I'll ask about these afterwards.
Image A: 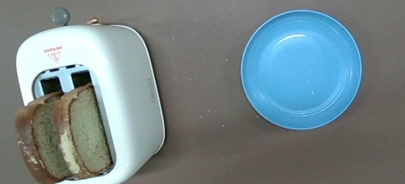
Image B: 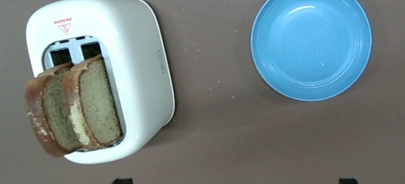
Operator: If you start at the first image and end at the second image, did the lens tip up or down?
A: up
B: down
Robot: B: down
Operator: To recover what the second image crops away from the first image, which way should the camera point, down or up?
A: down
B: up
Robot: B: up
